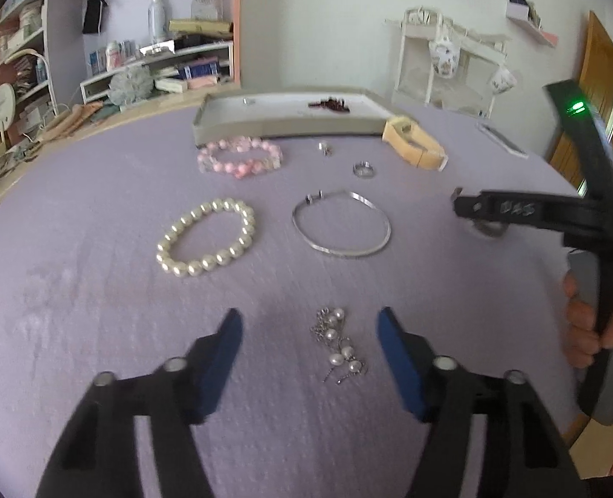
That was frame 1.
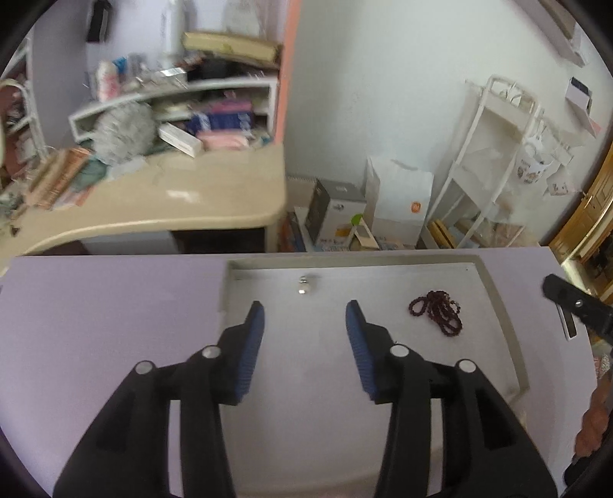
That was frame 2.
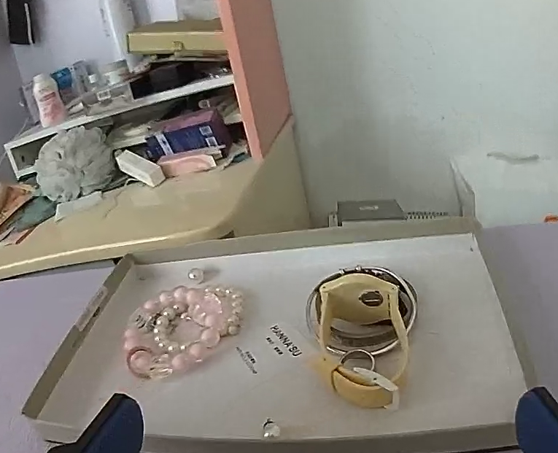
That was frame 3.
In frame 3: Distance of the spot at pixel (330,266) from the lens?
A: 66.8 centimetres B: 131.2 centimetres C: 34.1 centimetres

C

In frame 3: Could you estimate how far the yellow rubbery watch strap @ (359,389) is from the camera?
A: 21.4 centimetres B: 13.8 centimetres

A

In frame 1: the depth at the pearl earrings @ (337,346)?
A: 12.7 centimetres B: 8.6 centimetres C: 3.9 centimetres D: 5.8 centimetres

A

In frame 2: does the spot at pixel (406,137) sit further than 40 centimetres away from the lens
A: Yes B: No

A

